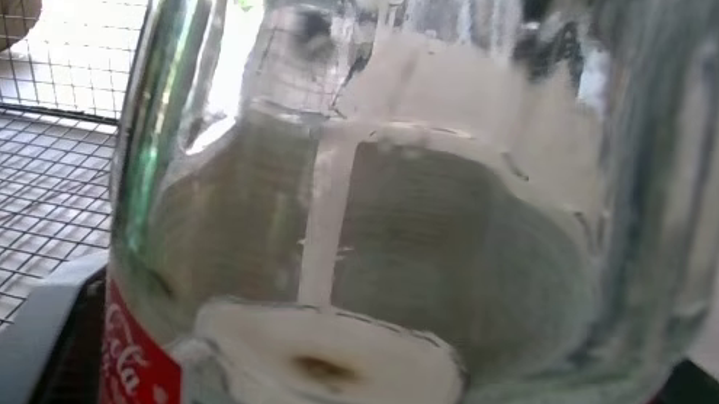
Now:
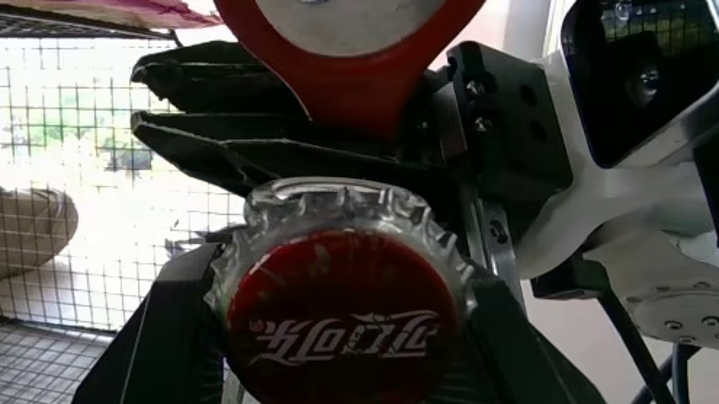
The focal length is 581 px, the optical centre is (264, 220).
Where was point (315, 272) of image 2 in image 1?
moved
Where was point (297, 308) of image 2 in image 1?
moved
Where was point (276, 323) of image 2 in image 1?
moved
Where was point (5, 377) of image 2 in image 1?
out of view
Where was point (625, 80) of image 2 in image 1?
out of view
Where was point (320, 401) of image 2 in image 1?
moved
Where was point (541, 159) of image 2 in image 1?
out of view
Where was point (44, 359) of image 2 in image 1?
out of view
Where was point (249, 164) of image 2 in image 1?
out of view
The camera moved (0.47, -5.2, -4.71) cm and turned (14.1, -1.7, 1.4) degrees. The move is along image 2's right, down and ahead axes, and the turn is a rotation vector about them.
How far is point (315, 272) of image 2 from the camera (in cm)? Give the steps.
In image 1: it moved, so can't triangulate
Depth by eye ≈ 6.7 cm
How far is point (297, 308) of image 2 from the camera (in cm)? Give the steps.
In image 1: it moved, so can't triangulate
Depth by eye ≈ 6.9 cm
